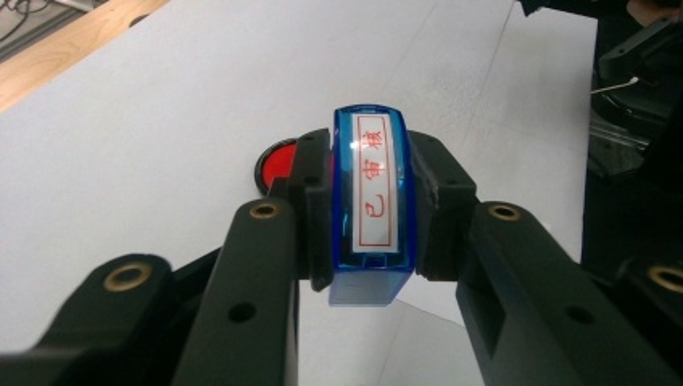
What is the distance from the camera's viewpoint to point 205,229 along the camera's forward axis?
25.9 cm

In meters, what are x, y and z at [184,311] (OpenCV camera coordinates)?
(-0.031, 0.023, 0.068)

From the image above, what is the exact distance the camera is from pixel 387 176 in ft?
0.325

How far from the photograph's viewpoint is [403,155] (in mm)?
102

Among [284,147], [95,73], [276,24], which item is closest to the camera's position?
[284,147]

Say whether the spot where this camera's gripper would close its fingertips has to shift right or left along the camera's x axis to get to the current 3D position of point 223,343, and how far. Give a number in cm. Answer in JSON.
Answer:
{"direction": "left", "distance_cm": 2.1}

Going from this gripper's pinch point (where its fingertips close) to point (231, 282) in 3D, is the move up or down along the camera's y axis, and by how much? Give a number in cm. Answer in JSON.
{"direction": "down", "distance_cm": 2.0}

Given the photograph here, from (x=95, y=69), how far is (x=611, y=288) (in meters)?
0.441

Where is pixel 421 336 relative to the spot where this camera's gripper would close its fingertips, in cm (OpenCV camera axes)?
(4.6, 9.7, 11.6)

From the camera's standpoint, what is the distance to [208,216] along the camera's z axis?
0.266 m

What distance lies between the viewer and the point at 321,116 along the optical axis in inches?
13.00

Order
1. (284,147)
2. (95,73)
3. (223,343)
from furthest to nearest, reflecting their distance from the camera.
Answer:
1. (95,73)
2. (284,147)
3. (223,343)

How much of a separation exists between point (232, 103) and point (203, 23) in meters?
0.146

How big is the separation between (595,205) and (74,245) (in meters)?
0.416

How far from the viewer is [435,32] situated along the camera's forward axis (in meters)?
0.417

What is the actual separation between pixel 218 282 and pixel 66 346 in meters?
0.021

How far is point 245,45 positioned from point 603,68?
33.2 cm

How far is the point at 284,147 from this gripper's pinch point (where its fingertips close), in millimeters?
194

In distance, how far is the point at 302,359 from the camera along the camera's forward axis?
21.3 cm

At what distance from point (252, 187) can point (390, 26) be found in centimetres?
27.4

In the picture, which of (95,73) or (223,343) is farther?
(95,73)

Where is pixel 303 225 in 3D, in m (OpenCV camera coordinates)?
(-0.009, 0.008, 0.087)

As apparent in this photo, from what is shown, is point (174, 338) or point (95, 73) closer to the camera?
point (174, 338)

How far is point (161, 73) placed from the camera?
0.355m

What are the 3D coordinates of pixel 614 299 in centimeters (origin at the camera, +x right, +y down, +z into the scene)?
(5.2, 2.0, 6.6)

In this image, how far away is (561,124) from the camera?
0.340 m

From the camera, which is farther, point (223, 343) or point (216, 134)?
point (216, 134)
